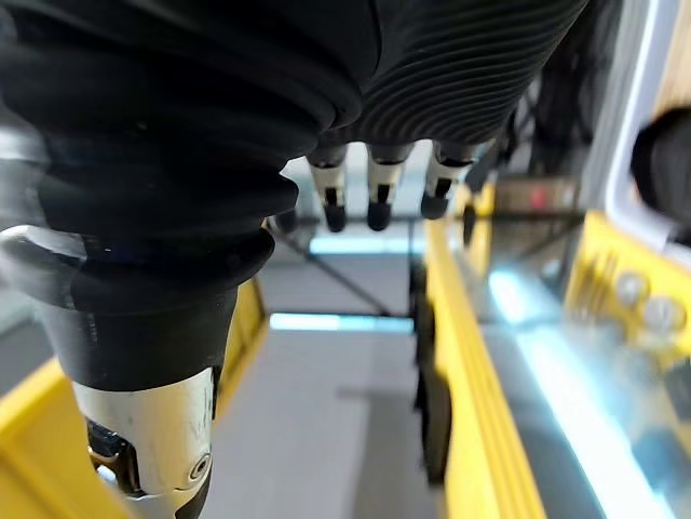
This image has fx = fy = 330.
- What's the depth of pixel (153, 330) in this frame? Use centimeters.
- 6.1 cm
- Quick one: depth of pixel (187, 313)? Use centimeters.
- 6.3 cm
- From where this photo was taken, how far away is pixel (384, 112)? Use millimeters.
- 94 mm
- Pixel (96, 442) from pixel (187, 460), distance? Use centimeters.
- 2.1 cm
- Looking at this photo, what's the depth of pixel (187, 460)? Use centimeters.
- 8.3 cm
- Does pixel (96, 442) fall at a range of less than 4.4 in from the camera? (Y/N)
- Y
